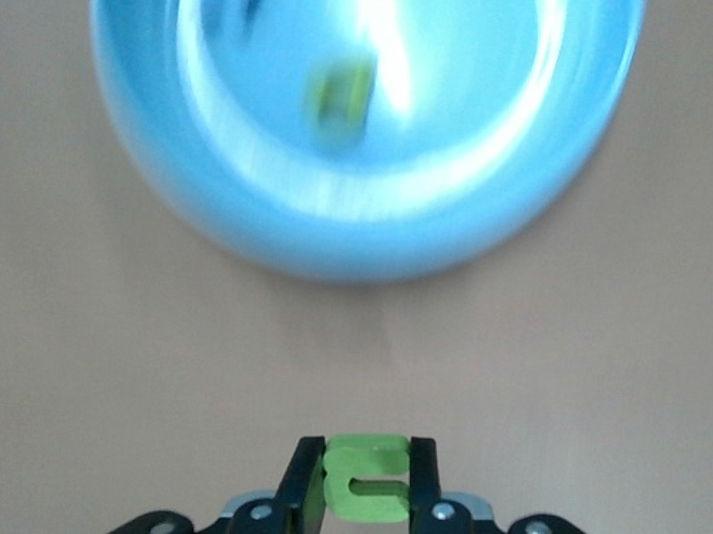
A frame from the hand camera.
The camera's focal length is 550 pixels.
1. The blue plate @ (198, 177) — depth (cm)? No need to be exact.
21 centimetres
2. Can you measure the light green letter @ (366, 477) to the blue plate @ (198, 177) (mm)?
125 millimetres
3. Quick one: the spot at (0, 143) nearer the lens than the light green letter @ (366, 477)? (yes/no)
No
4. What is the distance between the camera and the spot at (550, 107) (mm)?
204 millimetres
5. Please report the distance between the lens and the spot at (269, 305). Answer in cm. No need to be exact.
23 centimetres
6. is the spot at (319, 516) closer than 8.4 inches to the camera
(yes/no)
Yes
